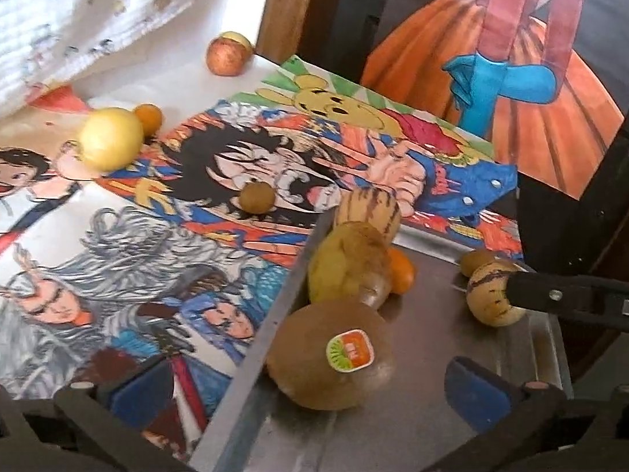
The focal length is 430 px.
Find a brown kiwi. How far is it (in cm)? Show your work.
Pixel: (300, 366)
Edges: (266, 368), (390, 344)
Apparent span = sqrt((390 - 266)**2 + (368 - 344)**2) = 126 px
Actual span ~ 5.9 cm
Depth = focal length * actual span / apparent span = 430 * 5.9 / 126 = 20.1 cm
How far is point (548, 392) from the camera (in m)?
0.086
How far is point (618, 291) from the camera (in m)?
0.136
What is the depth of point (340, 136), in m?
0.464
